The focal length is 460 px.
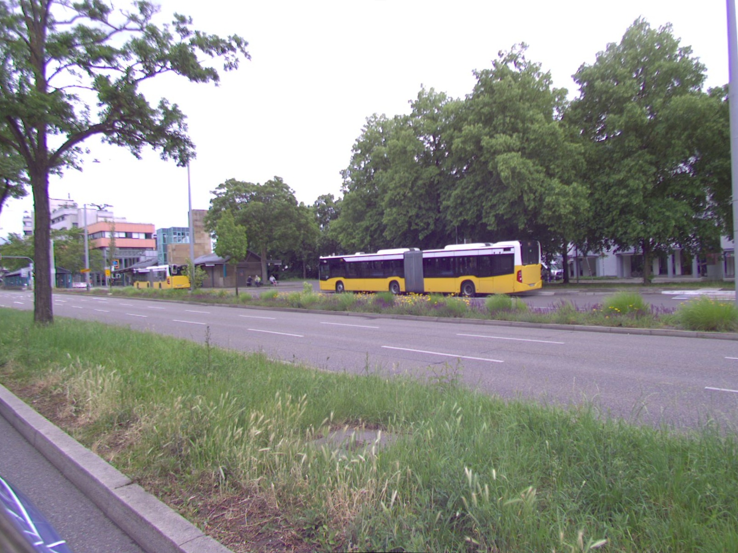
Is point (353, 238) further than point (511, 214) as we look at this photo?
Yes

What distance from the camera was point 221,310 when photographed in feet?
86.9

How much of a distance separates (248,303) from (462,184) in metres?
14.9

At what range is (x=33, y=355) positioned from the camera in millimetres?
7628

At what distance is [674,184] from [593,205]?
181 inches

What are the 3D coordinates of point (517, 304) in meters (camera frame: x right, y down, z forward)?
(5.18, 0.95, 15.87)

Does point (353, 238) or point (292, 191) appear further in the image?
point (292, 191)

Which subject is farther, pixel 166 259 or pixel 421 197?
pixel 166 259

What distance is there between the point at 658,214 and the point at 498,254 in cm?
995

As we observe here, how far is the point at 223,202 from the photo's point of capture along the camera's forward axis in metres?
53.1

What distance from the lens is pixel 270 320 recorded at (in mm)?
18402

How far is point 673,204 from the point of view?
25.6 metres

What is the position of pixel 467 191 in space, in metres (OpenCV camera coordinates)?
(6.19, -5.19, 28.62)

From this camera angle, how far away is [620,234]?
26.0 m

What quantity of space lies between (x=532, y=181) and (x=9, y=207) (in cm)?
2485

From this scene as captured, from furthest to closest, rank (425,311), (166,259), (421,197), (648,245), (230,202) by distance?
(166,259), (230,202), (421,197), (648,245), (425,311)

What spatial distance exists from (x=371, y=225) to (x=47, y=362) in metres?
31.5

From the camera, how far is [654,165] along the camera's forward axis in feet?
91.1

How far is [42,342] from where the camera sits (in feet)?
31.9

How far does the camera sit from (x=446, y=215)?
32085 mm

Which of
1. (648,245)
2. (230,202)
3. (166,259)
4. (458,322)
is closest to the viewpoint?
(458,322)

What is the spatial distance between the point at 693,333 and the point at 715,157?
20.1 m

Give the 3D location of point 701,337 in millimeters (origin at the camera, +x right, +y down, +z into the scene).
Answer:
(8128, 1447, 10991)
